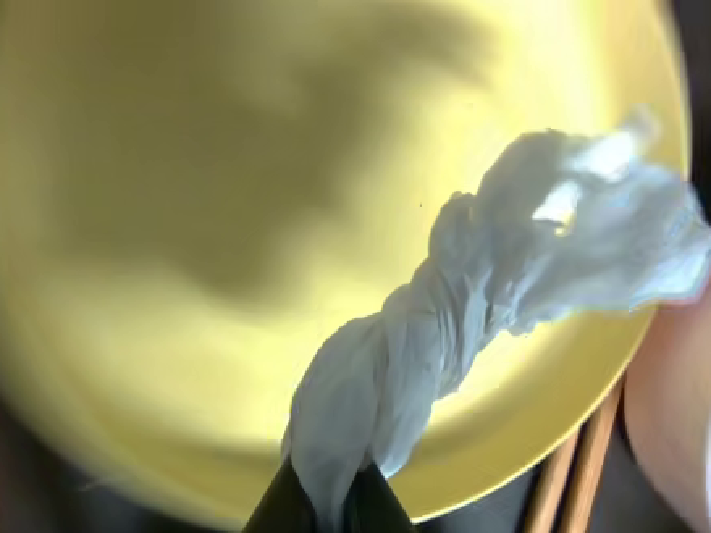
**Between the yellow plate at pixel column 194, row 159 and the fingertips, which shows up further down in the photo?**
the fingertips

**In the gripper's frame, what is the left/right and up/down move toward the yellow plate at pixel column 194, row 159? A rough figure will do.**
left: 0.03 meters and up: 0.04 meters

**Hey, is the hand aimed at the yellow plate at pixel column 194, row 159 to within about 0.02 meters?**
no

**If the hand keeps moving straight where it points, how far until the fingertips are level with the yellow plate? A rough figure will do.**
0.07 meters

